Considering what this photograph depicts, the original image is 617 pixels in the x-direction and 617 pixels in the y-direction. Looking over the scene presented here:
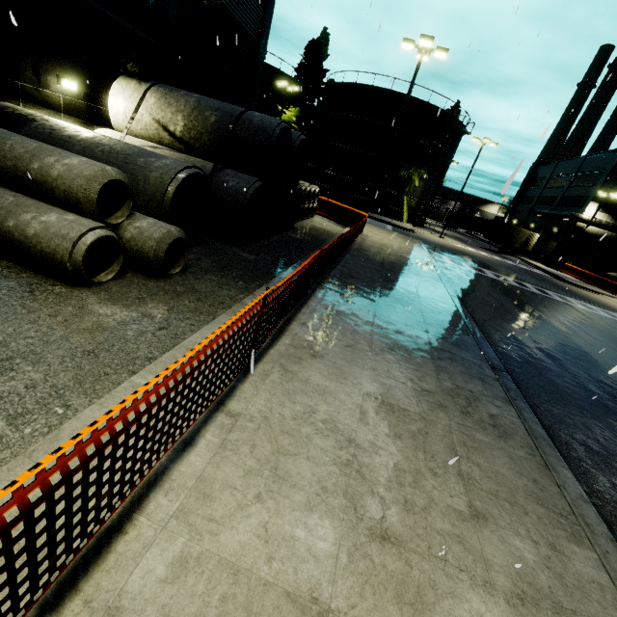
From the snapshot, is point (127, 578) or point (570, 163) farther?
point (570, 163)

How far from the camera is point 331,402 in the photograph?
3.90m

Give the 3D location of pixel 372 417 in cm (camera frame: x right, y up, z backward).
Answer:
(80, -137, -387)

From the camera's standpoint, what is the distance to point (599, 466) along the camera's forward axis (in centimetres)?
478

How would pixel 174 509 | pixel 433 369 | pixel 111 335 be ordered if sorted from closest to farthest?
pixel 174 509
pixel 111 335
pixel 433 369

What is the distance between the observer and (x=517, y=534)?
2955 millimetres

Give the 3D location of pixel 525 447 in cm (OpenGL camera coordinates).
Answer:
(297, -190, -421)

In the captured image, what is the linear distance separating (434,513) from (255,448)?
1.79 m

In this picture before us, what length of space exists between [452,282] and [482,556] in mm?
13198

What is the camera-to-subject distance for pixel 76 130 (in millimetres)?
7258

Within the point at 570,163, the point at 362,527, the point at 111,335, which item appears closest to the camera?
the point at 362,527

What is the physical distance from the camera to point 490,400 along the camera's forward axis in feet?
16.7

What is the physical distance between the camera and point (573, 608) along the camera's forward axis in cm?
249

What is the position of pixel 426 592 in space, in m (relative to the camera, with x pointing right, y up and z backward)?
(0.88, -2.11, -2.29)

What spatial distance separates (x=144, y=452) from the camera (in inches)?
85.1

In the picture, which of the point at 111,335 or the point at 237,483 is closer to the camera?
the point at 237,483

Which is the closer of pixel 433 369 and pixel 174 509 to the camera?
pixel 174 509

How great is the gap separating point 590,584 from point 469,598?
1.34 meters

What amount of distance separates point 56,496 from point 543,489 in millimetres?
4798

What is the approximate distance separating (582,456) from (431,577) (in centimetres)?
422

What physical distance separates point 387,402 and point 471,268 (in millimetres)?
19404

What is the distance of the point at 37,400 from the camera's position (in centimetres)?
294

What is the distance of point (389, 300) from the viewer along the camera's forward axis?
329 inches
